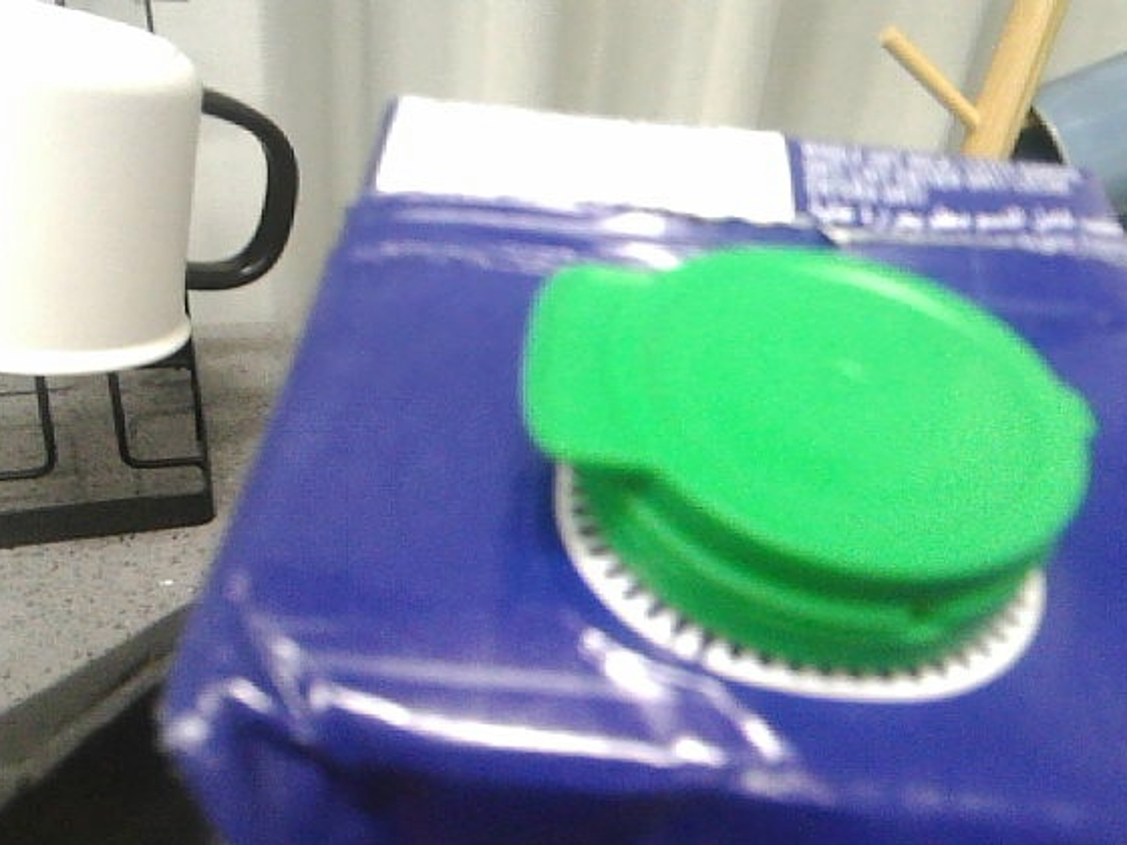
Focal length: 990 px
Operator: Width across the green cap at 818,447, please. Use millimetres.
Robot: 32 mm
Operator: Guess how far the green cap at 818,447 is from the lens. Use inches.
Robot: 2 in
